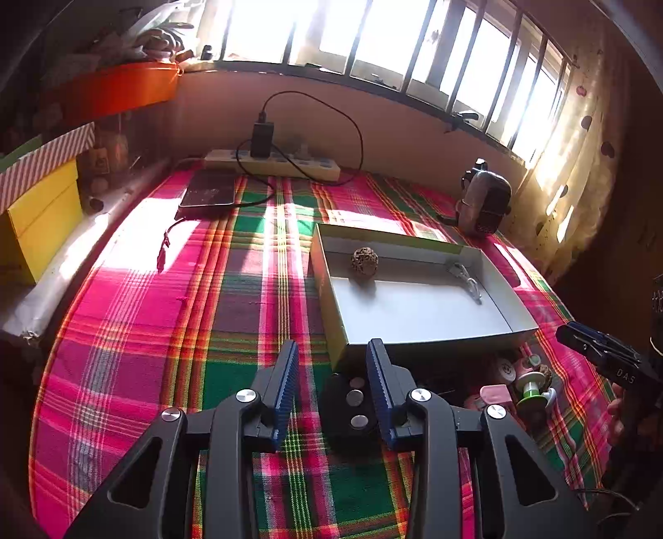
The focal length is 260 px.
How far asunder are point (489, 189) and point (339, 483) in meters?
0.479

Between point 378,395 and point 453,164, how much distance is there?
2.328 ft

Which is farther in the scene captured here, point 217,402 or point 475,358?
point 475,358

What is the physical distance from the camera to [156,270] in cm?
20.4

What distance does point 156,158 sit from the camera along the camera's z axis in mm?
406

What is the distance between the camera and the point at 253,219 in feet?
0.984

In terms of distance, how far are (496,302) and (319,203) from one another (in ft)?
0.955

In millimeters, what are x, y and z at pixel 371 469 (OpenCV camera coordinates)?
(25, 118, 128)

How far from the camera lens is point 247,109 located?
1.418ft

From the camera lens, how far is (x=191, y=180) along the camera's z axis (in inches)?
13.14

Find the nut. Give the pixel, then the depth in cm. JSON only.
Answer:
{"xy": [364, 259], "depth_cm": 24.6}

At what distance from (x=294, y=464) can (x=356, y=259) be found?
0.188 m

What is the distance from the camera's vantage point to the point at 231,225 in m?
0.281

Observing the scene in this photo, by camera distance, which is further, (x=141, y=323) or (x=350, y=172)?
(x=350, y=172)

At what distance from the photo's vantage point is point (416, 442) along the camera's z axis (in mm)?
64

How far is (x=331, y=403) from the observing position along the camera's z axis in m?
0.148

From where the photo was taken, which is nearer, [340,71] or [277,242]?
[277,242]

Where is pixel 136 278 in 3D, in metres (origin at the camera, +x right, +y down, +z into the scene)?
(-0.184, -0.003, 0.189)
